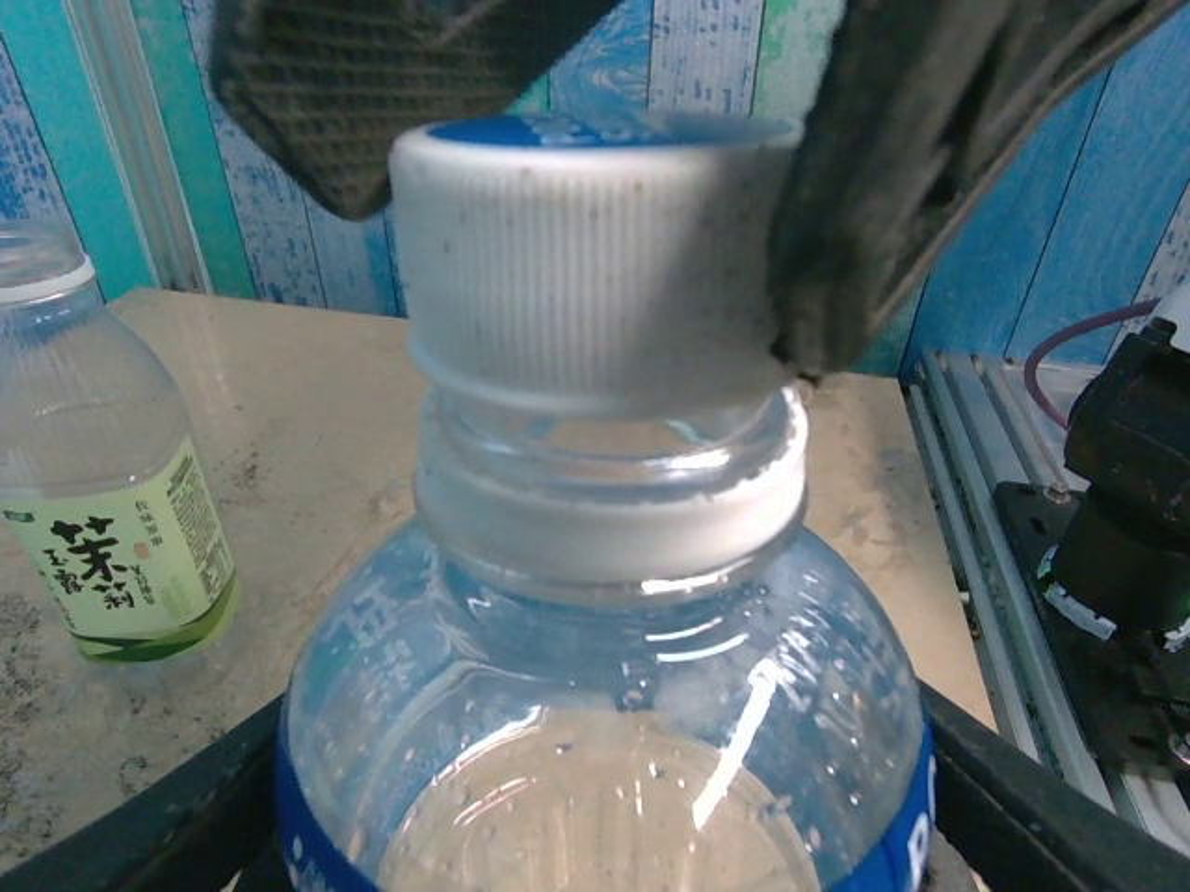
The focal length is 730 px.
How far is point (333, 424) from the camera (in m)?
0.509
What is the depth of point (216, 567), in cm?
30.8
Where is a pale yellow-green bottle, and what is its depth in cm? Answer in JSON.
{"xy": [105, 500], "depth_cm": 25.6}
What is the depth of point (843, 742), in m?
0.062
